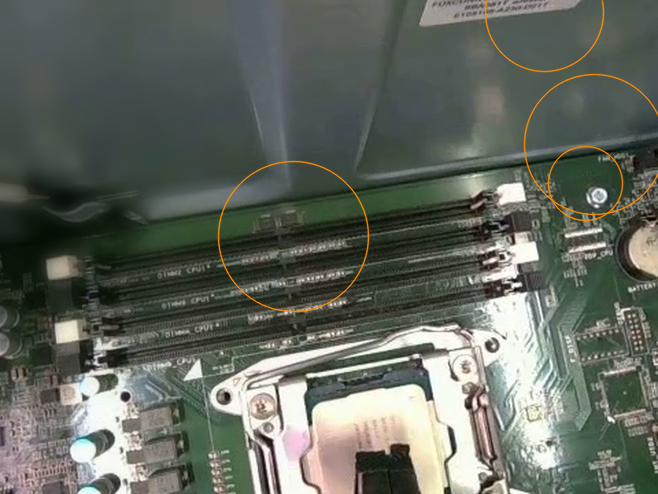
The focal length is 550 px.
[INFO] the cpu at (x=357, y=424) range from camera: 6.9 inches
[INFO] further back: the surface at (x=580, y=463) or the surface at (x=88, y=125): the surface at (x=580, y=463)
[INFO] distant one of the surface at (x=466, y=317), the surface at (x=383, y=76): the surface at (x=466, y=317)
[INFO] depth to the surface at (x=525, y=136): 6.9 inches
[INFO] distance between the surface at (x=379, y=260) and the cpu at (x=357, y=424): 2.2 inches
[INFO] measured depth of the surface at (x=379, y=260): 7.5 inches
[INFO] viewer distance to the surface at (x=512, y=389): 7.4 inches
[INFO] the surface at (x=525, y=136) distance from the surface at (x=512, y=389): 3.4 inches
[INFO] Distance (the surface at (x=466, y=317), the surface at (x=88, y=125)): 5.2 inches
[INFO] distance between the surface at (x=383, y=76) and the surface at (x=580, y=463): 6.0 inches
